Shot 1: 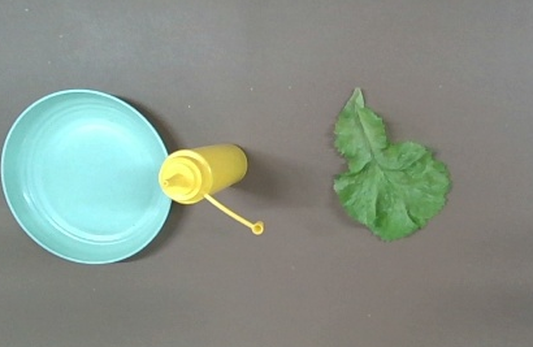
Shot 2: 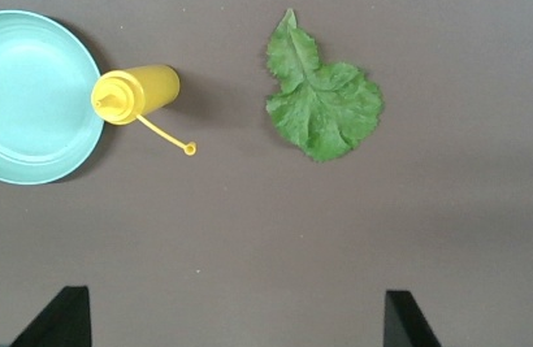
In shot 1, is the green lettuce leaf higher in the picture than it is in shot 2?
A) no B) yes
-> A)
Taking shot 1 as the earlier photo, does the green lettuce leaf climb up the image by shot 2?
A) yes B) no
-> A)
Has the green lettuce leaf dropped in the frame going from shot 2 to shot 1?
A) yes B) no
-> A)
